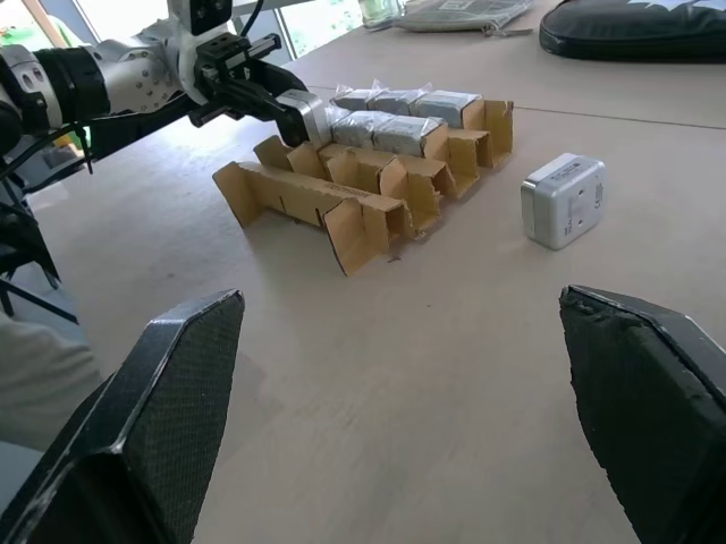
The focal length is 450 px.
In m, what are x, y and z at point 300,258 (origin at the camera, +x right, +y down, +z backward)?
(-0.041, -0.008, -0.329)

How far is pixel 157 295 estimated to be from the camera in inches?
13.73

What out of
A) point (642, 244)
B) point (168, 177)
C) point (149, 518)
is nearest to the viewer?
point (149, 518)

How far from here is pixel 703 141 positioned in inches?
11.52

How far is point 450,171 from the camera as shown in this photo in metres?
0.329

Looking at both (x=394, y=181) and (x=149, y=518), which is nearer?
(x=149, y=518)

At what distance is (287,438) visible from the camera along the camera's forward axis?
215 millimetres

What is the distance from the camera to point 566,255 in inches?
9.80

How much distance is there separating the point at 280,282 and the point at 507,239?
0.500 ft

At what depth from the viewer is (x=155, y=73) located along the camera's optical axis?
398 millimetres

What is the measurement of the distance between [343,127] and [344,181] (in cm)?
5.6

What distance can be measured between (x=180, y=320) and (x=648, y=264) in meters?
0.234

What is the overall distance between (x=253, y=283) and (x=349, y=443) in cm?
15.5

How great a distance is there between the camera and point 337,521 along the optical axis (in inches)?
6.95

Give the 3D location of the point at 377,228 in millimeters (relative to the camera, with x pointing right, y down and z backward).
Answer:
(13, -26, -284)

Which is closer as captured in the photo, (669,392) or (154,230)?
(669,392)

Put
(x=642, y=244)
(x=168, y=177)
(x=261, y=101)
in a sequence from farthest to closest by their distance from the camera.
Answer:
(x=168, y=177) > (x=261, y=101) > (x=642, y=244)

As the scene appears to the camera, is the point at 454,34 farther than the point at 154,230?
Yes

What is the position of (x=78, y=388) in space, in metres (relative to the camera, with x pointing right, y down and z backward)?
(-0.466, 0.201, -0.751)

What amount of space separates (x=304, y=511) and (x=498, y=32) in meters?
0.605

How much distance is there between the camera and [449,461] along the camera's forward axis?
0.182 m

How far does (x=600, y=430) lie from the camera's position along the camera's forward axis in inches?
3.24

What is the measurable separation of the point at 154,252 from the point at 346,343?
0.784 ft
